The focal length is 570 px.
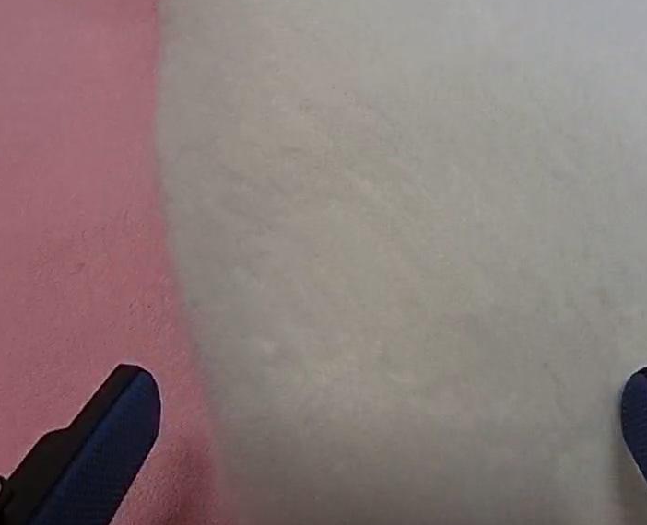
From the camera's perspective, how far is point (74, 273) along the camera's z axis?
161 millimetres

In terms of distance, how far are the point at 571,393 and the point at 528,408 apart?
0.035 feet

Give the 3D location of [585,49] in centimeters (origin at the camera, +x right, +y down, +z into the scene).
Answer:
(6.8, -5.5, 12.9)

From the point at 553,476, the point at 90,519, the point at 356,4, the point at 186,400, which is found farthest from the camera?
the point at 186,400

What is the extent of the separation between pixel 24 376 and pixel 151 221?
6.2 cm

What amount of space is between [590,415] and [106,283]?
0.13 metres

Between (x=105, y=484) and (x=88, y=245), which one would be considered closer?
(x=105, y=484)

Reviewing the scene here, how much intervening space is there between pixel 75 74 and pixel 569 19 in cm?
17.0

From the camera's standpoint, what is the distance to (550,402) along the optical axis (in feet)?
0.36

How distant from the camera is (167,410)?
5.85 inches

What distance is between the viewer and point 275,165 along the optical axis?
11.4cm

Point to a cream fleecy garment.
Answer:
(479, 160)

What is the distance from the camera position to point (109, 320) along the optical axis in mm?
156

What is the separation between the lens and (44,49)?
194mm

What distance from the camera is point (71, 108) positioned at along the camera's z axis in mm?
184

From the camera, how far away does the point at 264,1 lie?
5.06 inches

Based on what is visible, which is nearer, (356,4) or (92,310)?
(356,4)

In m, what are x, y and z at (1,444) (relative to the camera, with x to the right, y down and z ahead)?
(-0.095, 0.054, 0.141)
